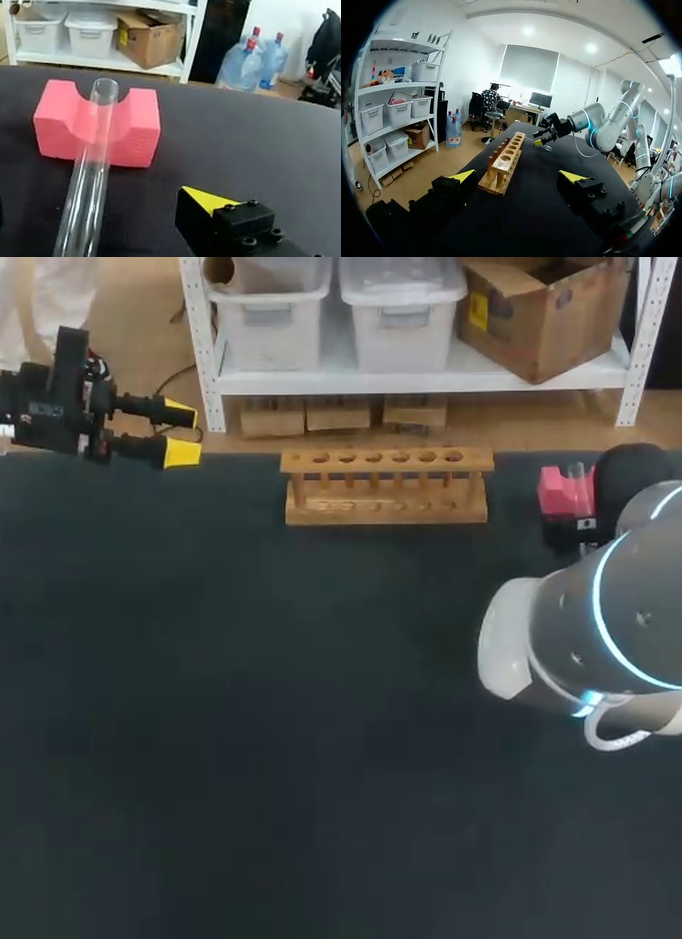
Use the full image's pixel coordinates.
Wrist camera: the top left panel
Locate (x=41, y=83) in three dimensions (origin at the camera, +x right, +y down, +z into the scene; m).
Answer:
(-0.125, -0.044, 0.213)

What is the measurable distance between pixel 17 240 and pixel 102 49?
4.654 ft

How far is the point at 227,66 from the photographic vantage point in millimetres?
1480

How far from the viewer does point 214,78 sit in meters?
1.802

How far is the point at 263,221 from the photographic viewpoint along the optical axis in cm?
8.0

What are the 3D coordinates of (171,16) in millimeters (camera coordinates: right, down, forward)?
(42, -705, 1470)

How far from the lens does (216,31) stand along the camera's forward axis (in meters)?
1.553

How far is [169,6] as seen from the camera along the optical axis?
1.229 metres

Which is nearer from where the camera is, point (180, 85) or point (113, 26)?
point (180, 85)

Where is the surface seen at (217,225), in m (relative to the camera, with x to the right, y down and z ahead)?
(0.018, 0.034, 0.082)

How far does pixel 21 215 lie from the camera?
119 mm

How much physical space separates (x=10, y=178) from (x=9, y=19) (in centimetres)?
142.2

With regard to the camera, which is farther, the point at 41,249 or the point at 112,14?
the point at 112,14

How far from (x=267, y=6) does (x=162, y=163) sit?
6.645ft

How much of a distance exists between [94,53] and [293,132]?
53.58 inches

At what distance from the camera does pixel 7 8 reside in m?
1.053

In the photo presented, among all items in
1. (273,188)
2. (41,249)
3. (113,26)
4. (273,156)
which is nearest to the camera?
(41,249)

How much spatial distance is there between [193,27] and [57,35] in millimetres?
824

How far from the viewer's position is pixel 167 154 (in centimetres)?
19.0

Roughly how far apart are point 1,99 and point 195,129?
0.178 m

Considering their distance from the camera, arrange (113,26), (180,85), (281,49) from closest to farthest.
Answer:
1. (180,85)
2. (113,26)
3. (281,49)

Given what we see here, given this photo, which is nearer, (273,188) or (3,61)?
(273,188)

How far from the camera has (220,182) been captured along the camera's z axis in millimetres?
183
